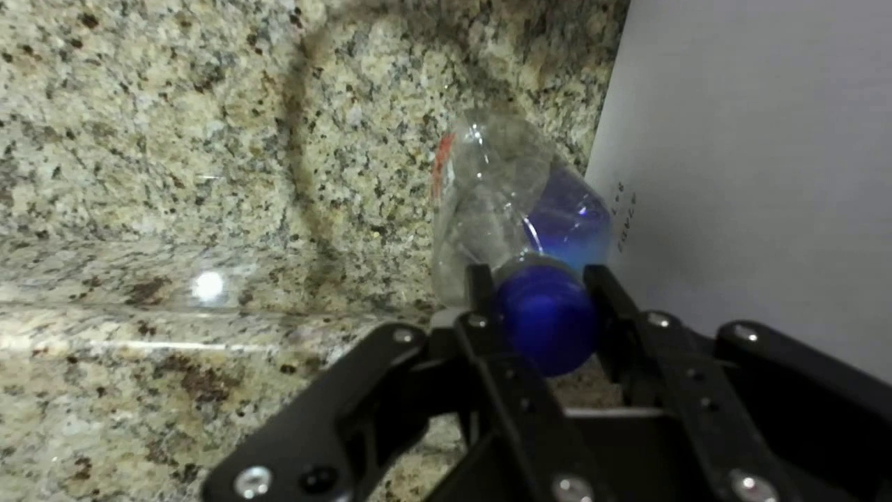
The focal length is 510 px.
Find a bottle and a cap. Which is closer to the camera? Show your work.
Bottle: at (521, 220), depth ≈ 18.2 cm
Cap: at (546, 307), depth ≈ 14.2 cm
Comparison: 14.2 < 18.2
Closer: cap
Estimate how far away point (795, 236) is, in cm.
16.4
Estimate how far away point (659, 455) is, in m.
0.09
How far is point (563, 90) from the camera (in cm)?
31.7
